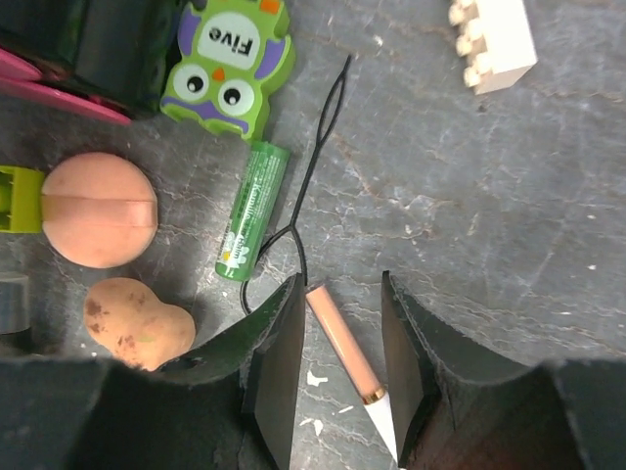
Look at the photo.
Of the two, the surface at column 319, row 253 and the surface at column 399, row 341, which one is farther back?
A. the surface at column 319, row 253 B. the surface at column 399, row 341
A
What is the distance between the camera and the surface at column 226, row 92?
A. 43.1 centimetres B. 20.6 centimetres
B
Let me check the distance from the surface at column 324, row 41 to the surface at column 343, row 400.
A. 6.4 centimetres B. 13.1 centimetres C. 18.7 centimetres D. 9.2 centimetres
C
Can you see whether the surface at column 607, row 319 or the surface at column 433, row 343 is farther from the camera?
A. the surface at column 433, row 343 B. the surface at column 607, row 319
B
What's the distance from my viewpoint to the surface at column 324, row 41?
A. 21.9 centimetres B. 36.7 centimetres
A
